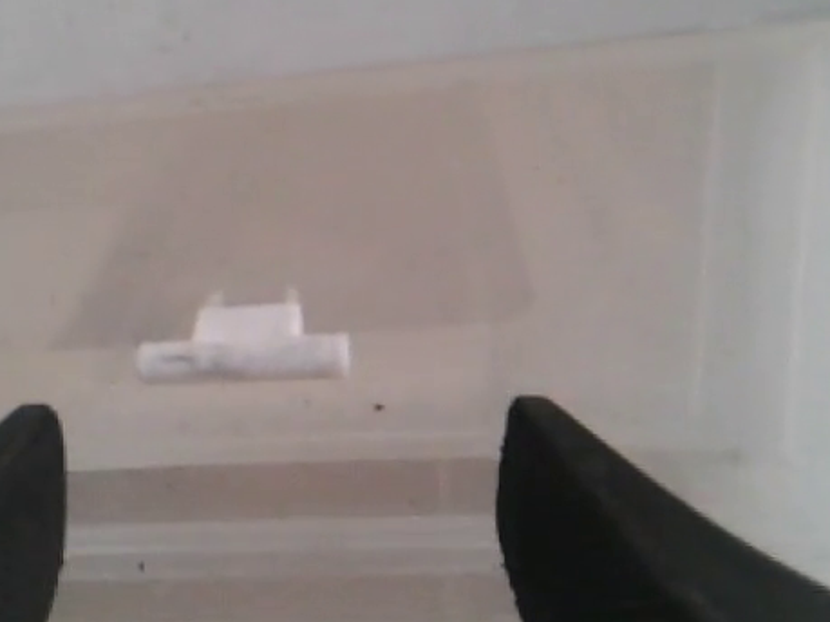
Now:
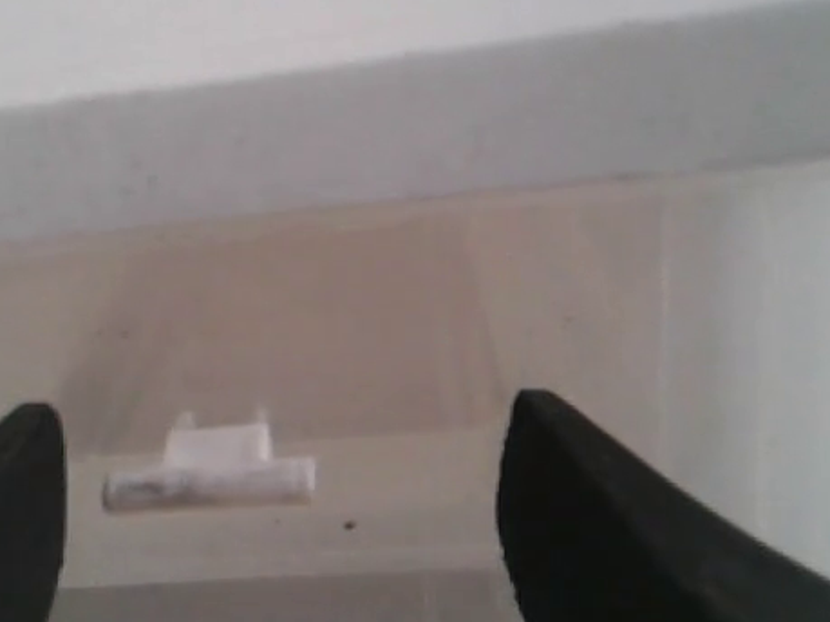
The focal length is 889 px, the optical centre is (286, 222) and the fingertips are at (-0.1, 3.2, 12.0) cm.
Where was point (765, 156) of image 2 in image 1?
[824, 6]
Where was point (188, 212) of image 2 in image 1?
[225, 73]
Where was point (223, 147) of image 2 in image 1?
[262, 1]
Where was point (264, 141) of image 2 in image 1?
out of view
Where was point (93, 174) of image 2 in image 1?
[127, 31]
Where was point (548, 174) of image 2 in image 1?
[599, 29]
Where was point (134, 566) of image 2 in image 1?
[162, 447]
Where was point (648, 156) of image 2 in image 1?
[702, 8]
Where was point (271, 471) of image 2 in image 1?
[303, 347]
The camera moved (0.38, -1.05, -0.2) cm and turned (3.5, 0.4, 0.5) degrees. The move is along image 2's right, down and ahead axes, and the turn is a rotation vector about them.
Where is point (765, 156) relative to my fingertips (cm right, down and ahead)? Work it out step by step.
In image 1: (824, 6)
Lens distortion: small
Without the rotation = (824, 6) rotated by (-3.5, -0.4, -0.5) degrees = (807, 59)
Disparity in y = 59 − 156 = -97 px
Pixels from centre = 59 − 222 = -163 px
Depth = (focal length × move down − pixels from centre × move ahead) ÷ disparity = (889 × (-1.05) − (-163) × (-0.2)) ÷ (-97) = (-933.45 − 32.6) ÷ (-97) = -966.05 ÷ (-97) = 10.0 cm
Right of the camera = (x − centre x) × depth ÷ focal length = (765 − 286) × 10.0 ÷ 889 = 5.4 cm
Down from the camera = (y − centre y) × depth ÷ focal length = (156 − 222) × 10.0 ÷ 889 = -0.7 cm
Offset = (right, down, depth) − fingertips = (5.4, -0.7, 10.0) − (-0.1, 3.2, 12.0) = (5.5, -3.9, -2.0) cm
Would the fingertips close on that exact spot? no
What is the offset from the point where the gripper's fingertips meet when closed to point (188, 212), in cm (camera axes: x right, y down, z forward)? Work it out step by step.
In image 1: (225, 73)
Lens distortion: small
Without the rotation = (225, 73) rotated by (-3.5, -0.4, -0.5) degrees = (218, 129)
Disparity in y = 129 − 212 = -83 px
Pixels from centre = 129 − 222 = -93 px
Depth = (focal length × move down − pixels from centre × move ahead) ÷ disparity = (889 × (-1.05) − (-93) × (-0.2)) ÷ (-83) = (-933.45 − 18.6) ÷ (-83) = -952.05 ÷ (-83) = 11.5 cm
Right of the camera = (x − centre x) × depth ÷ focal length = (188 − 286) × 11.5 ÷ 889 = -1.3 cm
Down from the camera = (y − centre y) × depth ÷ focal length = (212 − 222) × 11.5 ÷ 889 = -0.1 cm
Offset = (right, down, depth) − fingertips = (-1.3, -0.1, 11.5) − (-0.1, 3.2, 12.0) = (-1.2, -3.3, -0.5) cm
Would the fingertips close on that exact spot? no
